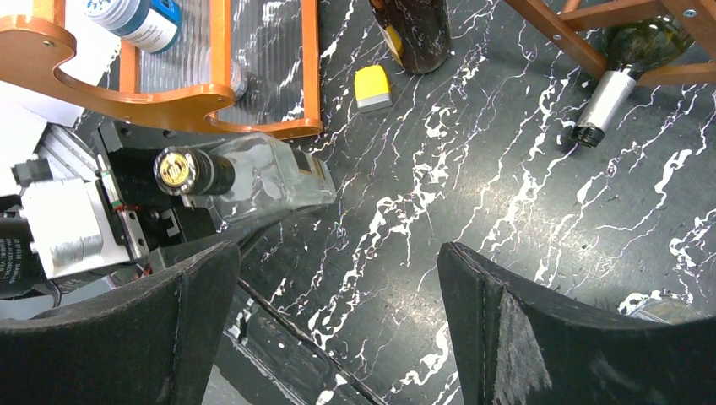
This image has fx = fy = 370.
> Guess how far the surface at (583,89) is from the lens.
A) 9.4 centimetres
B) 19.6 centimetres
C) 4.5 centimetres
D) 41.0 centimetres
D
> how far away is the surface at (434,183) from the camera in this shot
A) 13.8 centimetres
B) 20.5 centimetres
C) 30.5 centimetres
D) 45.3 centimetres
D
> Depth to the surface at (155,27), please.
A) 8.6 centimetres
B) 18.0 centimetres
C) 78.7 centimetres
D) 37.6 centimetres
D
> For this image, determine the depth of the surface at (641,30).
A) 32.7 centimetres
B) 21.7 centimetres
A
> distance from the surface at (641,30) to the surface at (263,97)?
A) 44.7 centimetres
B) 93.6 centimetres
C) 10.2 centimetres
D) 21.4 centimetres
A
> between the surface at (126,213) and the surface at (59,77) which is further from camera
A) the surface at (59,77)
B) the surface at (126,213)
A
